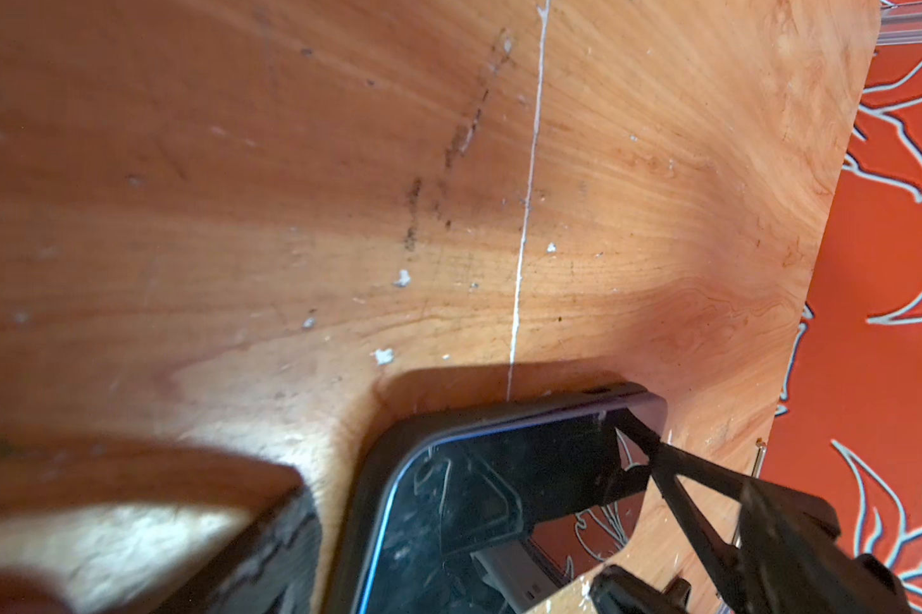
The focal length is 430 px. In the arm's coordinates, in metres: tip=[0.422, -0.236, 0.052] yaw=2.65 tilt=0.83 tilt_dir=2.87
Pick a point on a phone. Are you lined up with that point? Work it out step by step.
Phone: at (497, 496)
Where the gripper would land if it went straight down: (448, 453)
Error right in the picture ≈ 0.015 m
Error up in the picture ≈ -0.025 m
Picture right, in the arm's axes = (cos(yaw), sin(yaw)) = (cos(2.65), sin(2.65)) = (-0.882, 0.472)
Picture up, in the arm's axes = (-sin(yaw), cos(yaw)) = (-0.472, -0.882)
Move = error right × picture right + error up × picture up = 0.015 × (-0.882, 0.472) + (-0.025) × (-0.472, -0.882) = (-0.001, 0.029) m
Target = tip + move = (0.422, -0.236) + (-0.001, 0.029) = (0.421, -0.207) m
Distance to move = √((-0.001)² + 0.029²) = 0.029 m
Lined up (within 0.02 m)? 0.029 ≥ 0.02, so no
